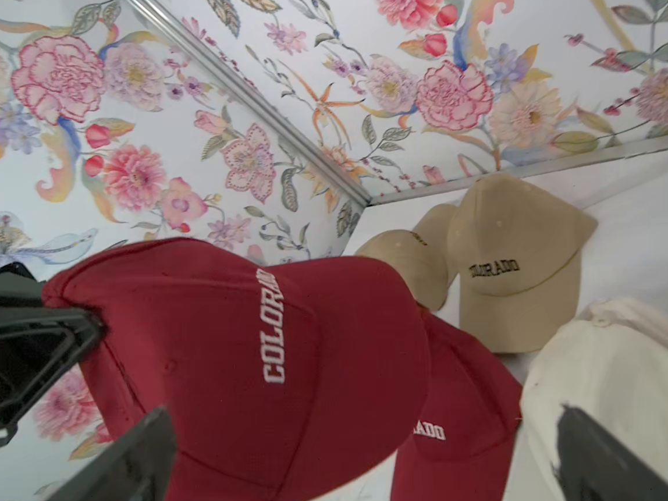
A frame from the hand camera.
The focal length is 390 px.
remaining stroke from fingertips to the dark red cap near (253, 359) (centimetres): 9.7
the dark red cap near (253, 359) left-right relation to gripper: left
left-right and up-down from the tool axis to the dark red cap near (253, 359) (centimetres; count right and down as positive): [-6.3, 7.8]
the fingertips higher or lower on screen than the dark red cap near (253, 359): lower
